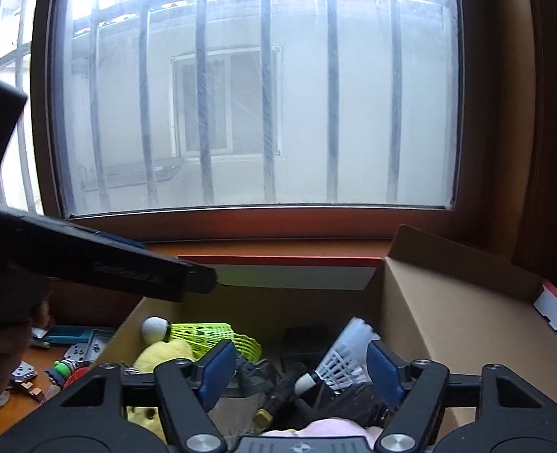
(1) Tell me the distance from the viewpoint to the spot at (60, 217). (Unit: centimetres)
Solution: 49.0 cm
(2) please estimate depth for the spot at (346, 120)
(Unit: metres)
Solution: 0.568 m
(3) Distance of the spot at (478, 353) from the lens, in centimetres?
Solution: 20.6 cm
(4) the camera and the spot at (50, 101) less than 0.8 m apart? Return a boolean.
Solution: True
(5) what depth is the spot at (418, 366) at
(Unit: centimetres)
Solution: 8.4 cm
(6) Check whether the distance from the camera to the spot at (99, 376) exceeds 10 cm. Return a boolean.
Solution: False
